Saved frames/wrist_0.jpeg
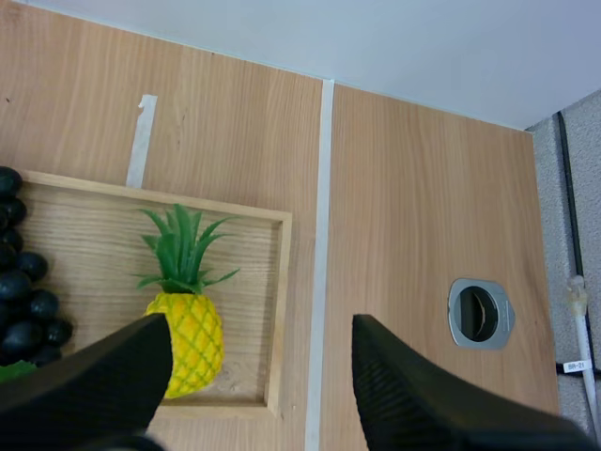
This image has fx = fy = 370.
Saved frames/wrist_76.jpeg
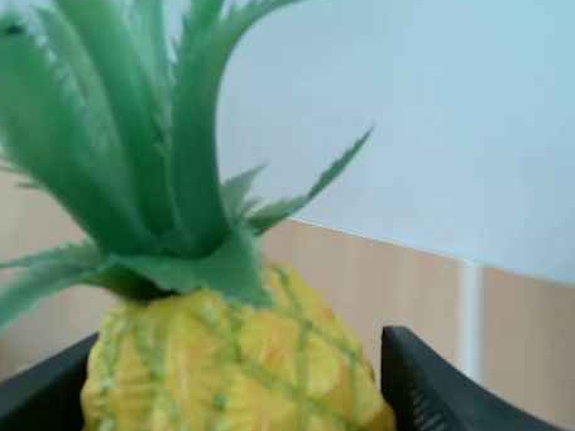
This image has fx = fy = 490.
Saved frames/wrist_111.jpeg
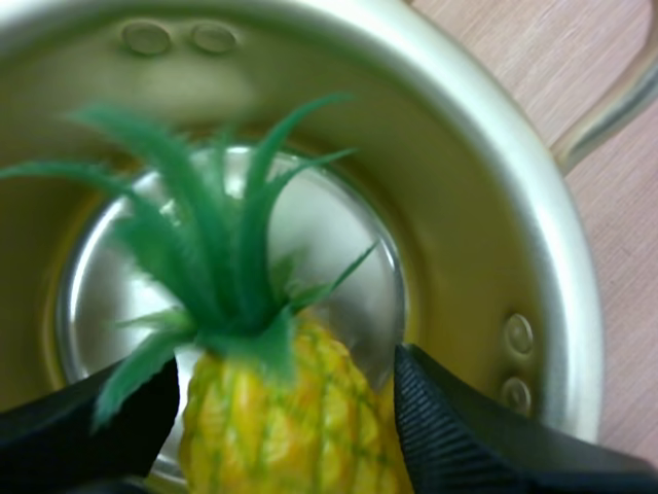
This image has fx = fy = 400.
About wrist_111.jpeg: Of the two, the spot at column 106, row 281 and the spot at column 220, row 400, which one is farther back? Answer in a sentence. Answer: Looking at the spot at column 106, row 281 and the spot at column 220, row 400, the one further back is the spot at column 106, row 281.
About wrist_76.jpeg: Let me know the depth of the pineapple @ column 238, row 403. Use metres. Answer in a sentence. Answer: From the lens, the pineapple @ column 238, row 403 is about 0.080 m away.
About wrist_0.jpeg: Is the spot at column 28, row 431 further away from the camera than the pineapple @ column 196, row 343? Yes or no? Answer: no
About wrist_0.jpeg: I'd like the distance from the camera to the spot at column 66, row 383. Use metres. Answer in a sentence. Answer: The depth of the spot at column 66, row 383 is 0.071 m.
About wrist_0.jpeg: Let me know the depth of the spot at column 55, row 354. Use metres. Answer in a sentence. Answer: The spot at column 55, row 354 is at a depth of 0.228 m.
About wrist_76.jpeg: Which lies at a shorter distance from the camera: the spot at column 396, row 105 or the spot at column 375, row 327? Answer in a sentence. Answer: Between the spot at column 396, row 105 and the spot at column 375, row 327, the lens is nearest to the spot at column 396, row 105.
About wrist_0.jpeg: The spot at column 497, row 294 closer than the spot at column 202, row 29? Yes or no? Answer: no
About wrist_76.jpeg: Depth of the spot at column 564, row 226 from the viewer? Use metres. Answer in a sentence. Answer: The z-distance from the camera to the spot at column 564, row 226 is 0.319 m.
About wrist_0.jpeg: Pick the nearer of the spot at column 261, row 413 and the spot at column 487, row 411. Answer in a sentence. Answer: Weighing the spot at column 261, row 413 against the spot at column 487, row 411 for camera distance, the nearer is the spot at column 487, row 411.
